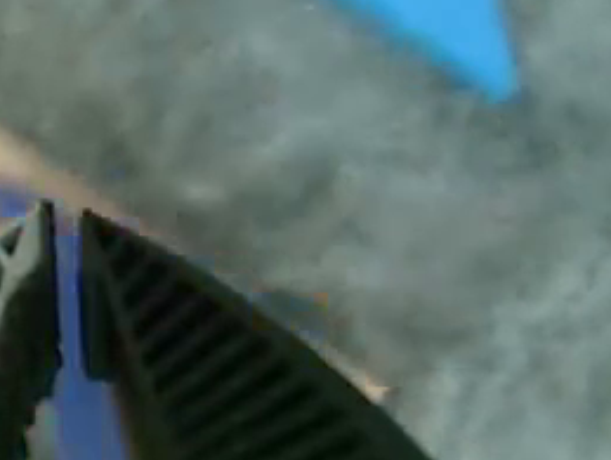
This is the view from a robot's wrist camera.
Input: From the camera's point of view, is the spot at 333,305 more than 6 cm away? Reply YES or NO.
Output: YES
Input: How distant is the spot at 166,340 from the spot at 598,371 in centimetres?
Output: about 6.8 cm
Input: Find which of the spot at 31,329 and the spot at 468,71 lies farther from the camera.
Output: the spot at 468,71
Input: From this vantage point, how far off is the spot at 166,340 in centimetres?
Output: about 10.5 cm
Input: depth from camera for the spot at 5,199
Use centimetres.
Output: about 13.6 cm
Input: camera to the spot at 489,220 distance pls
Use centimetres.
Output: about 14.6 cm
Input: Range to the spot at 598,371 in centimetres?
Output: about 15.0 cm
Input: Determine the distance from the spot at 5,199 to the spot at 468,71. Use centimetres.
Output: about 6.3 cm
